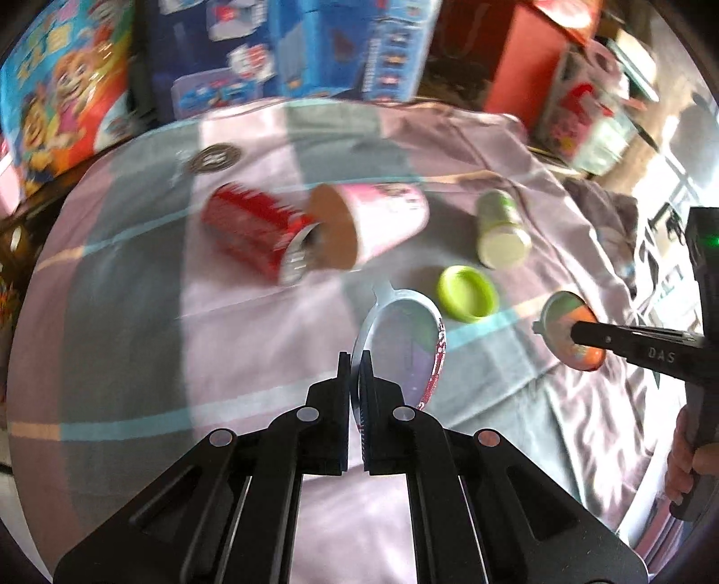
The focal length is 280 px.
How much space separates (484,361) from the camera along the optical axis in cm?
20.6

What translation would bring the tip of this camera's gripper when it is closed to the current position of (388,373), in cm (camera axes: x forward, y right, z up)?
(0.2, 1.9, -0.5)

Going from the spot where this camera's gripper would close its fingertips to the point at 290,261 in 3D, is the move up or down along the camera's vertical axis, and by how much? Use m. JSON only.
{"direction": "up", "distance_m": 0.056}

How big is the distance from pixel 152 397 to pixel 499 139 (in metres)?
0.604

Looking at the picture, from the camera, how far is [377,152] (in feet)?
1.165

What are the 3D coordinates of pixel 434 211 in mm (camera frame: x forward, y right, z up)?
(301, 97, 94)

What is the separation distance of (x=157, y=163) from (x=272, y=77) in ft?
0.699

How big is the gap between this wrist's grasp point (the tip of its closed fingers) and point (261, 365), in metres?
0.083

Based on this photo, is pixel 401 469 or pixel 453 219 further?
pixel 453 219

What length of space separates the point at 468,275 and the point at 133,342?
309mm

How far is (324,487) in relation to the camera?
14.2 centimetres

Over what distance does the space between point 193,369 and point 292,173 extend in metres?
0.246

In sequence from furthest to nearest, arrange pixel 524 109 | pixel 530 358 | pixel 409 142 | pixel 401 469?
pixel 524 109, pixel 409 142, pixel 530 358, pixel 401 469

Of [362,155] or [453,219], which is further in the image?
[362,155]

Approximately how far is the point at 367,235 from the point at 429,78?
774 millimetres

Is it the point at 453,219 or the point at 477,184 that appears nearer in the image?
the point at 453,219

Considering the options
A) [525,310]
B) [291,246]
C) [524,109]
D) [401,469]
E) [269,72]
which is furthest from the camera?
[524,109]

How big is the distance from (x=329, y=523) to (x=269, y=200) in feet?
0.750

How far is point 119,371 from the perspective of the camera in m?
0.158

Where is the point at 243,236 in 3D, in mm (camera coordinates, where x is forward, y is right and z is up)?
(186, -78, 40)

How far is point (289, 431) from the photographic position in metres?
0.066

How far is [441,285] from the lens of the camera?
23.3 cm

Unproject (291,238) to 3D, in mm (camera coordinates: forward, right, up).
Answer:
(180, -40, 36)

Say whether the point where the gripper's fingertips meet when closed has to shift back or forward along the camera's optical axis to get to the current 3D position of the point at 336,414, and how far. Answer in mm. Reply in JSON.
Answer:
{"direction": "back", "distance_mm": 52}

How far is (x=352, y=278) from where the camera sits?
0.232 metres

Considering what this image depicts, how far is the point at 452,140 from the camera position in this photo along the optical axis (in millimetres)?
402

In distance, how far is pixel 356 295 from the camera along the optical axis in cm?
22.3
